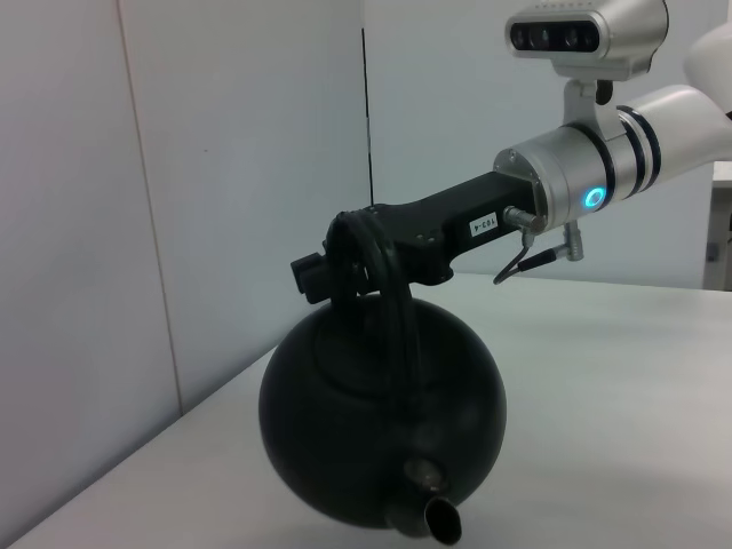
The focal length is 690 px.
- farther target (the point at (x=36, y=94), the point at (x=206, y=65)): The point at (x=206, y=65).
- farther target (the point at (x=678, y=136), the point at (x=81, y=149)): The point at (x=81, y=149).
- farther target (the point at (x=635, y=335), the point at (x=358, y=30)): The point at (x=358, y=30).
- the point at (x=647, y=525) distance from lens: 42 centimetres.
